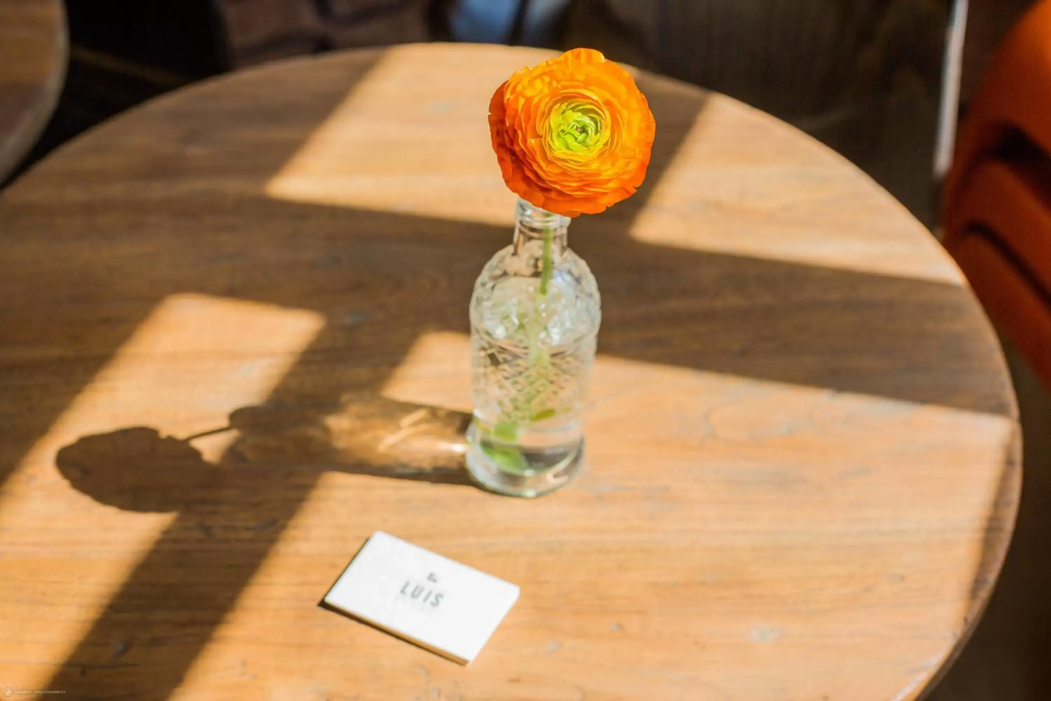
(1) Jaw opening for the orange ranunculus flower? Roughly is fine.
Solution: ~3 inches
(2) Jaw opening for the white card on table? Roughly is fine.
Solution: ~2 inches
(3) Jaw opening for the clear glass bottle vase? Roughly is fine.
Solution: ~3 inches
